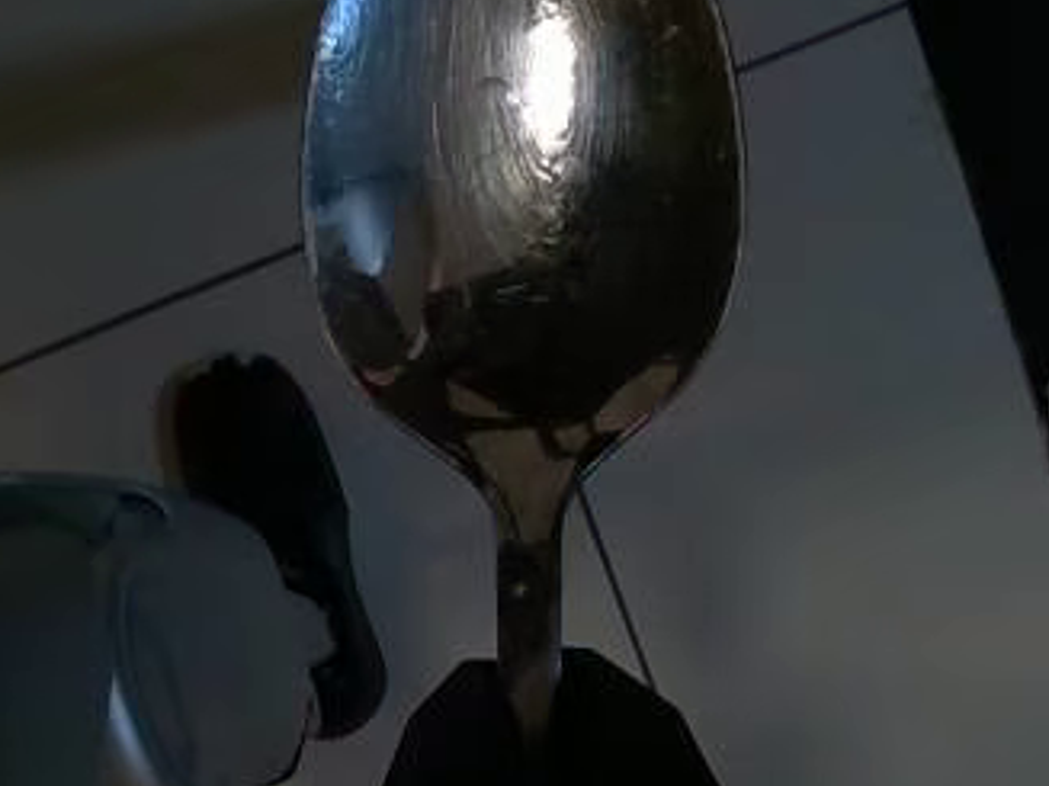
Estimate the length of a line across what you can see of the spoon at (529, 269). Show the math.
Physical span: about 3.6 cm
Edge pixels: (315, 269), (729, 269)
Span in pixels = 729 - 315 = 414 px
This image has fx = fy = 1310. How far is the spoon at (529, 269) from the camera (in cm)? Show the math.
Depth = focal length * physical span / span in pixels = 1310 * 3.6 / 414 = 11.4 cm
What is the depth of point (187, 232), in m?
0.623
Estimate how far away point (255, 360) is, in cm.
63.2
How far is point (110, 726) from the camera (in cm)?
27.3
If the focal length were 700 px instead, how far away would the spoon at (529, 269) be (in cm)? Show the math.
Depth = focal length * physical span / span in pixels = 700 * 3.6 / 414 = 6.1 cm
